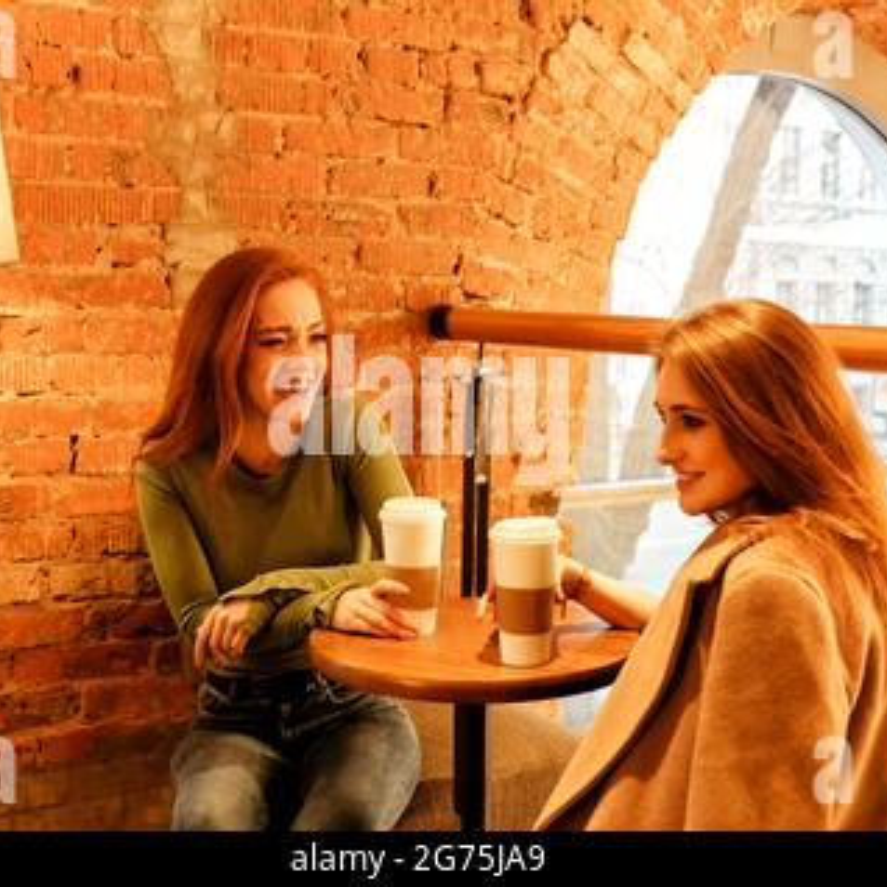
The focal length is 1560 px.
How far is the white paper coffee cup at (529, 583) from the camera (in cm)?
190.6
